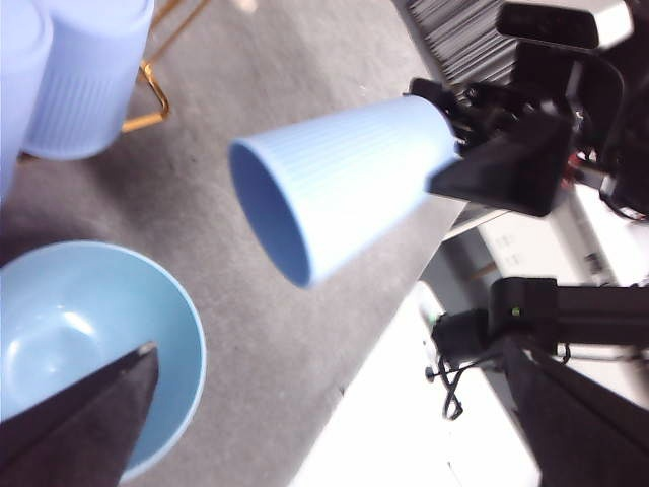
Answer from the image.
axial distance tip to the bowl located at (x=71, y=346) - 124mm
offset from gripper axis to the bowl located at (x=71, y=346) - left by 151mm / down by 78mm
